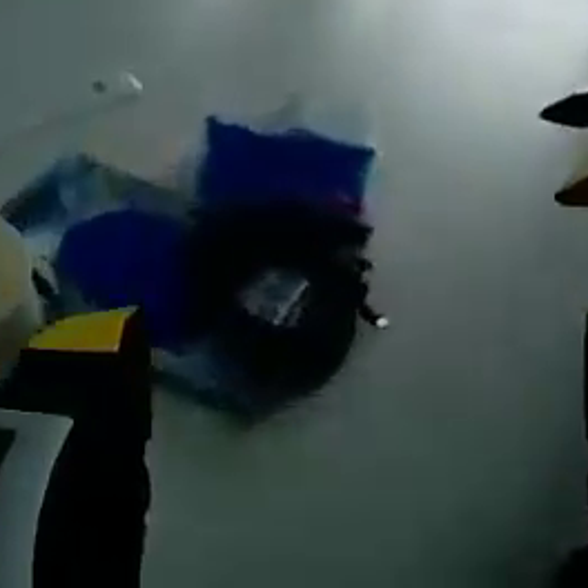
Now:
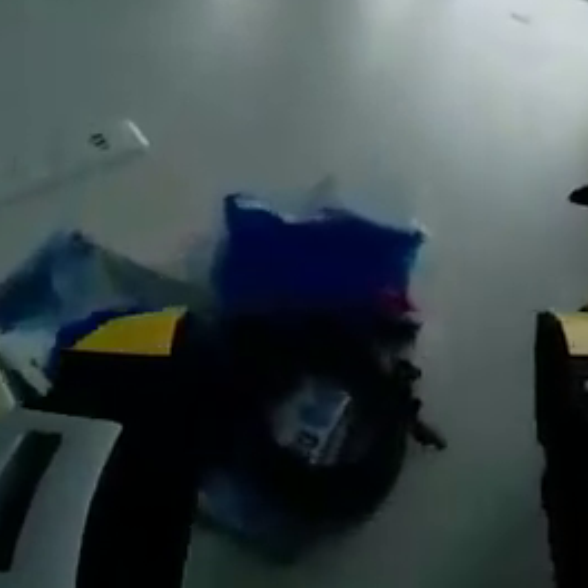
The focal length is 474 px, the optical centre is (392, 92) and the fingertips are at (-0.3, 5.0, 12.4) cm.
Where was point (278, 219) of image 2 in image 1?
[248, 132]
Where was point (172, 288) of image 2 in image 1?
[163, 194]
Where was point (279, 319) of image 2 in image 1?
[250, 217]
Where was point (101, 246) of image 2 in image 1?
[103, 164]
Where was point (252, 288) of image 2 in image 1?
[229, 190]
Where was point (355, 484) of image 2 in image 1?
[309, 359]
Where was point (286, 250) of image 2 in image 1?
[257, 159]
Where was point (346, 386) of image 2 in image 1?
[304, 274]
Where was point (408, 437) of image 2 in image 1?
[357, 318]
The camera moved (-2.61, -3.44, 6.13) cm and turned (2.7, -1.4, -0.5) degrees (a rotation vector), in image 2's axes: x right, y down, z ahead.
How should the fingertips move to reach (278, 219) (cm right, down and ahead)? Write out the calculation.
Same point in image 1: (248, 132)
Lens distortion: too large to triangulate
Depth by eye ≈ 28.6 cm
Right of the camera ≈ -7.2 cm
Down from the camera ≈ 8.0 cm
Offset = (right, down, depth) − fingertips = (-7.2, 8.0, 28.6) − (-0.3, 5.0, 12.4) = (-6.9, 3.0, 16.2) cm
Would the fingertips close on that exact spot? no
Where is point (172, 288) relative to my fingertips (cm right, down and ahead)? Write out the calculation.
Same point in image 1: (163, 194)
Lens distortion: too large to triangulate
Depth by eye ≈ 26.6 cm
Right of the camera ≈ -14.3 cm
Down from the camera ≈ 12.8 cm
Offset = (right, down, depth) − fingertips = (-14.3, 12.8, 26.6) − (-0.3, 5.0, 12.4) = (-14.0, 7.8, 14.2) cm
Would the fingertips close on that exact spot? no
